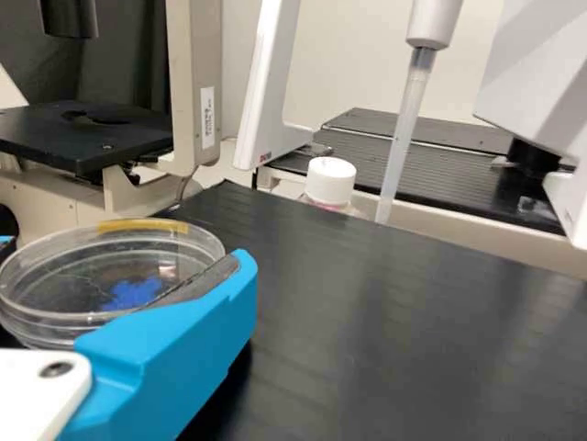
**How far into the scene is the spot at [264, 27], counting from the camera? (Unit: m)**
0.35

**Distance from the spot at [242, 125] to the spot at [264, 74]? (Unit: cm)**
5

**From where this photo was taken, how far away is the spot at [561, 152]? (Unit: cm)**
34

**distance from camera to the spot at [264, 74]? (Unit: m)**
0.36

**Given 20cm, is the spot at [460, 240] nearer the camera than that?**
No.

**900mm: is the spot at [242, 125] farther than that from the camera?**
No.

